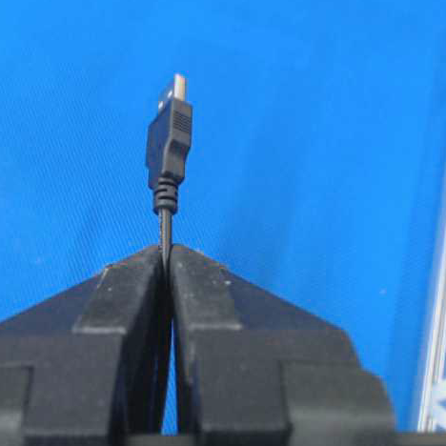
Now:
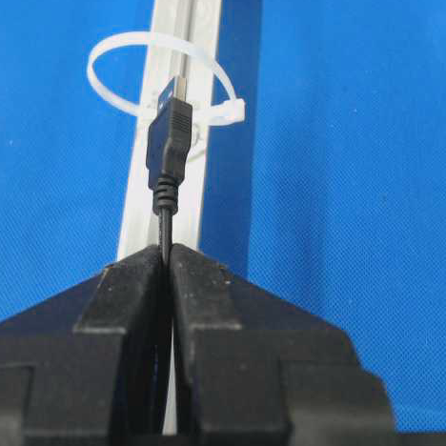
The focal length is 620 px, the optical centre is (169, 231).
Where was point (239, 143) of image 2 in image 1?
out of view
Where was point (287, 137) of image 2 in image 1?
out of view
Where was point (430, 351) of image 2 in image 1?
out of view
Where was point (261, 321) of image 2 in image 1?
on the gripper
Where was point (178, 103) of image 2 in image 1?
moved
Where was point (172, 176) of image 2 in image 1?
moved
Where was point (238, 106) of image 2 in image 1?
out of view
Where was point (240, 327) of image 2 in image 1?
on the gripper
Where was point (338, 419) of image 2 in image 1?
on the gripper
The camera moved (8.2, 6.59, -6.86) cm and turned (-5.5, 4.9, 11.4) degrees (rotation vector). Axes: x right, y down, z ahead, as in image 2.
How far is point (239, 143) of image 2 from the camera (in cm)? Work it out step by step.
Same point in image 1: out of view, so can't triangulate
Depth ≈ 27.8 cm
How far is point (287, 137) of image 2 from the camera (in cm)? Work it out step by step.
Same point in image 1: out of view, so can't triangulate
Depth ≈ 28.1 cm
